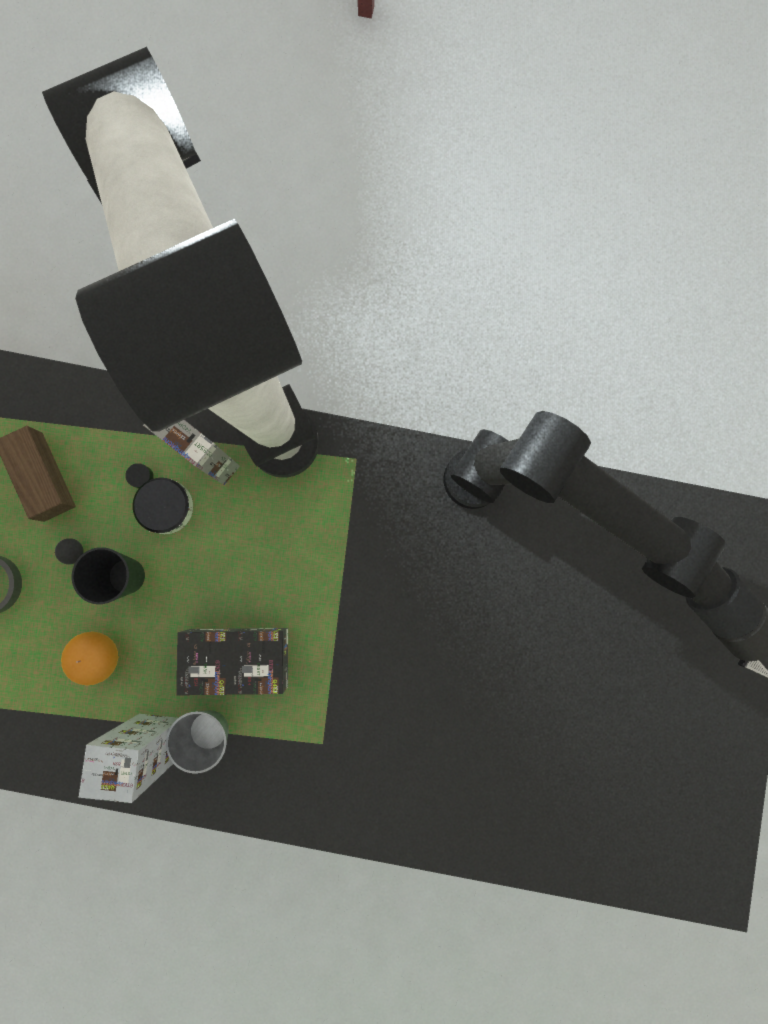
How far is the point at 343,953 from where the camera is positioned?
176.9 cm

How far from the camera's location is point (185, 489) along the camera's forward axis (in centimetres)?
105.6

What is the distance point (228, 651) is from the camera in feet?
3.242

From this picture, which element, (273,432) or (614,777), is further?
(614,777)

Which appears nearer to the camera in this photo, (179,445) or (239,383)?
(239,383)

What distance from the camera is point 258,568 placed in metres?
1.066

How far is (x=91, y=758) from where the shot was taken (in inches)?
33.16

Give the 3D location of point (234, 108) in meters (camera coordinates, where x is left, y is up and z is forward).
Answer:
(0.434, 1.171, 1.988)

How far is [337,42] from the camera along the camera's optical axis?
2015mm

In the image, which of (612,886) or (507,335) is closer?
(612,886)

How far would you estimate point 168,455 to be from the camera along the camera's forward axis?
108.0 cm

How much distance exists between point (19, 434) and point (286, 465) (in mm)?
400

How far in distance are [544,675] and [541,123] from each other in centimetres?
169.4

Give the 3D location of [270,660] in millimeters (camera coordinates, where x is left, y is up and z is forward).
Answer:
(164, -214, 988)

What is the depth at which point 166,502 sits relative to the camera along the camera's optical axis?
103.8 centimetres

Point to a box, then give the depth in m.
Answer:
[198, 450], 0.900 m

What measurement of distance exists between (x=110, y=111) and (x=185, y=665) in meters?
0.706

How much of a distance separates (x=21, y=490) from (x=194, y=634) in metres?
0.338
